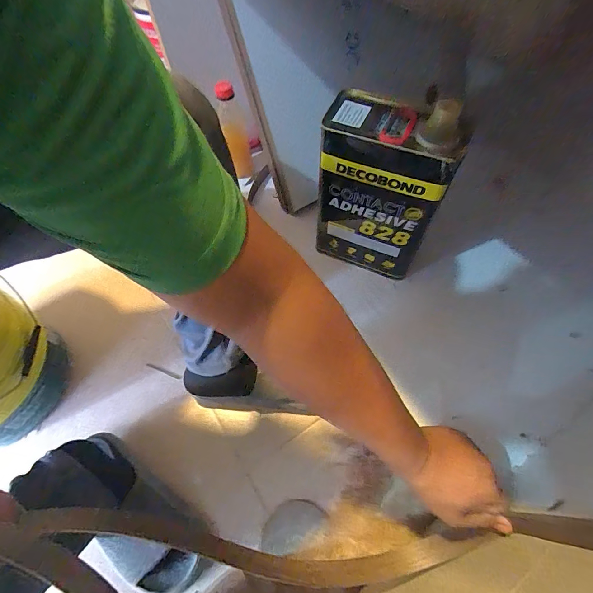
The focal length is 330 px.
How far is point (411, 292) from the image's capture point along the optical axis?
0.565 metres

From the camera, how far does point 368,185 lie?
43.3 cm

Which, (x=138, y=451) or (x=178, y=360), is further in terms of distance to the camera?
(x=178, y=360)

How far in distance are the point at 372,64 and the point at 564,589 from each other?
0.685m

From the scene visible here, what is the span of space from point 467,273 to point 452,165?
0.848 feet

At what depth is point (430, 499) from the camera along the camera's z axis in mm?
333

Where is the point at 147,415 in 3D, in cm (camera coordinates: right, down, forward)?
(-28.4, 22.7, 63.2)

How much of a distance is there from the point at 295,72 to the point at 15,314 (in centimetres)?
62.0

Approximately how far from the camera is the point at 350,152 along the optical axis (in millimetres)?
407

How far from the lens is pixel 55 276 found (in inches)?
28.84

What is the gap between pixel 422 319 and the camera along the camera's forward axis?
54.4cm

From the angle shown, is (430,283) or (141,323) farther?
(141,323)

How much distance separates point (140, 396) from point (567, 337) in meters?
0.746

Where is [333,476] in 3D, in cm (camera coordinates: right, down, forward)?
(6.4, 31.0, 57.3)

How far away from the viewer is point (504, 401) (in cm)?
47.3

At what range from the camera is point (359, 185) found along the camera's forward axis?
44.0 cm

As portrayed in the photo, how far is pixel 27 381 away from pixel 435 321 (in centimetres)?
67.8

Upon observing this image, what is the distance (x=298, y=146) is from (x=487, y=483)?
2.293 ft

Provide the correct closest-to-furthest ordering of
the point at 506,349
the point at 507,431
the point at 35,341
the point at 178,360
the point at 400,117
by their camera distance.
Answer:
the point at 400,117, the point at 507,431, the point at 506,349, the point at 35,341, the point at 178,360

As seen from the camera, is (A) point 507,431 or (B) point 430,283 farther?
(B) point 430,283

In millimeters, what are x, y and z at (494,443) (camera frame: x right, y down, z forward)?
(269, 199, 450)

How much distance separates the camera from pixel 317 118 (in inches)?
25.88

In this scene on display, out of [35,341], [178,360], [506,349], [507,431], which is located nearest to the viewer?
[507,431]
